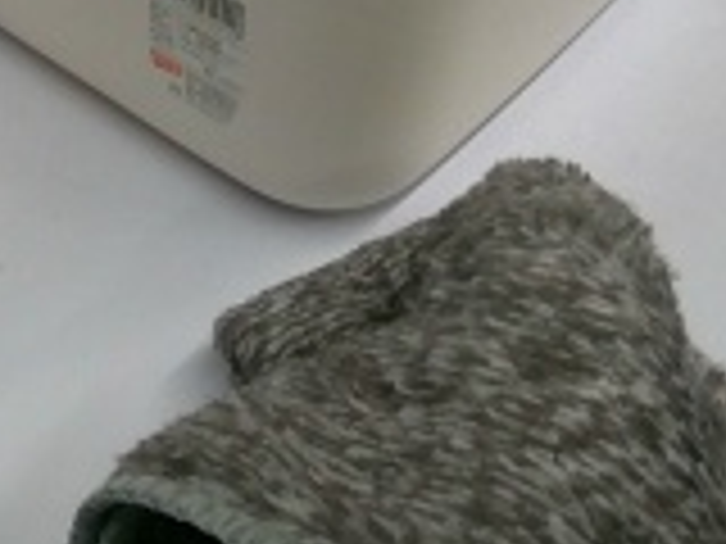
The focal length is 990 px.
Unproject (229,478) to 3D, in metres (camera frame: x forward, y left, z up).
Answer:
(0.122, 0.017, -0.026)

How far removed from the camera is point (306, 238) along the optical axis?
253 mm

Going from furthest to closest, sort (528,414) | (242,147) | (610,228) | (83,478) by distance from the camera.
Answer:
(242,147)
(83,478)
(610,228)
(528,414)

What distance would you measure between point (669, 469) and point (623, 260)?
3.6 cm

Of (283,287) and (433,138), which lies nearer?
(283,287)

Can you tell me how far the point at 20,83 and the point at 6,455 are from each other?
11.7 centimetres

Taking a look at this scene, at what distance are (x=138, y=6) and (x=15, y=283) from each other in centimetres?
7.1

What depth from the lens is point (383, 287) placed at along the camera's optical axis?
20.4 cm

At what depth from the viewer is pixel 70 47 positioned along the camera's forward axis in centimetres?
25.4

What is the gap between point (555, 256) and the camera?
6.00 inches

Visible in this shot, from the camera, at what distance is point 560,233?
0.518 feet

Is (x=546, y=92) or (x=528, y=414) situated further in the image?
(x=546, y=92)

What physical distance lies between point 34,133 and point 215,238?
0.197 feet

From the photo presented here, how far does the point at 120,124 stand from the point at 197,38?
57 millimetres

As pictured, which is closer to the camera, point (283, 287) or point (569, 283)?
point (569, 283)

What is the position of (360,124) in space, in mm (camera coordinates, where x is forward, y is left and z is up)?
(224, 1, 33)

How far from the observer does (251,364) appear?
203 millimetres

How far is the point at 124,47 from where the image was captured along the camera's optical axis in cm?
23.9

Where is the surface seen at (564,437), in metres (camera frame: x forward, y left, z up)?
(0.128, -0.026, -0.021)

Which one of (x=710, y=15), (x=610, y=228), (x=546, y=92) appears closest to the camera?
(x=610, y=228)

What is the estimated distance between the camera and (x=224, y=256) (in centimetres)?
24.4

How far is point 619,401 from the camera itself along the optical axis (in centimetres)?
13.3

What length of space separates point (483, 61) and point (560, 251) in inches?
4.03
